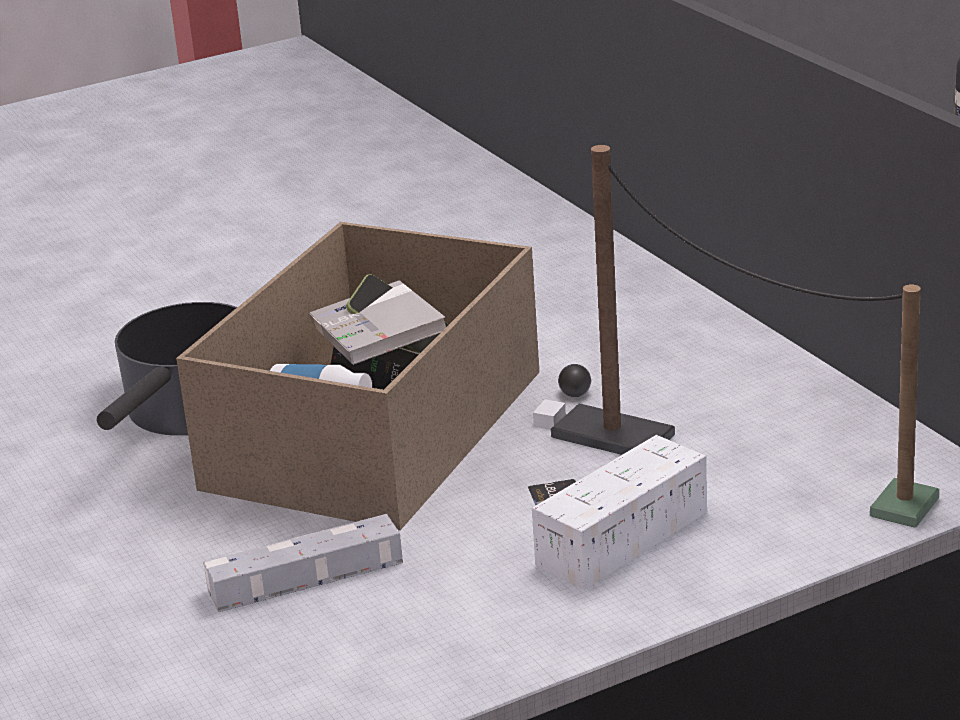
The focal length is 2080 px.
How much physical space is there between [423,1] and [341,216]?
44.5 centimetres

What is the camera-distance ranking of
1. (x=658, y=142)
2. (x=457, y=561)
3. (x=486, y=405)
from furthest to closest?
(x=658, y=142) → (x=486, y=405) → (x=457, y=561)

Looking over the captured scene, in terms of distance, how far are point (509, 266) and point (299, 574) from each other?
1.592ft

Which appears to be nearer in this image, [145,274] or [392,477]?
[392,477]

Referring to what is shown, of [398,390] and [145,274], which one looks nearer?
[398,390]

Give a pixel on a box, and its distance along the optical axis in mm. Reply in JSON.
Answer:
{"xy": [303, 562], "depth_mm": 2150}

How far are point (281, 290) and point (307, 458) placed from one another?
0.28 metres

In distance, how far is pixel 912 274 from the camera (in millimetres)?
2319

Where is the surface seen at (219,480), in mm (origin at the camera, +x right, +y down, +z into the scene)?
(-293, 135, 2336)

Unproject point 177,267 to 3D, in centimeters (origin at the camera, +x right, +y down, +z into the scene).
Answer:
(-42.2, -12.9, 290.0)

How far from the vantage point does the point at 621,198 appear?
286.9 centimetres

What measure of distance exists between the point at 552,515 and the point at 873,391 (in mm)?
523

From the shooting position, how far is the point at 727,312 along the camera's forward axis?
104.89 inches

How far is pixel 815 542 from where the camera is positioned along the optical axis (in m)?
2.18

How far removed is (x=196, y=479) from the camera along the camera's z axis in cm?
235.1

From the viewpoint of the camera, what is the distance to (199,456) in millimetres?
2332

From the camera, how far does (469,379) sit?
2364 millimetres

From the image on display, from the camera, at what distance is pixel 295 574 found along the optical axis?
2153mm

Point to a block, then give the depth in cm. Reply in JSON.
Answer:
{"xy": [548, 414], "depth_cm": 242.0}
